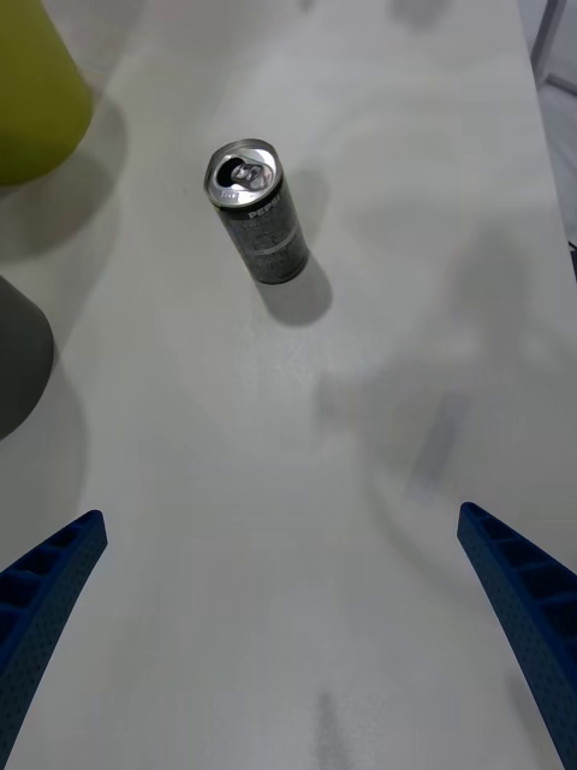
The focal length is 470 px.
[request] Tell me the distance between the can near (255,211) and the green bin near (35,96).
[reply] 11.5 inches.
[request] In the real world, how wide is the can?
[reply] 2.0 inches.
[request] What's the biggest dimension of the can?
[reply] 4.4 inches.
[request] Is the green bin farther from the camera than the can, or is it the other way around?
[reply] The green bin.
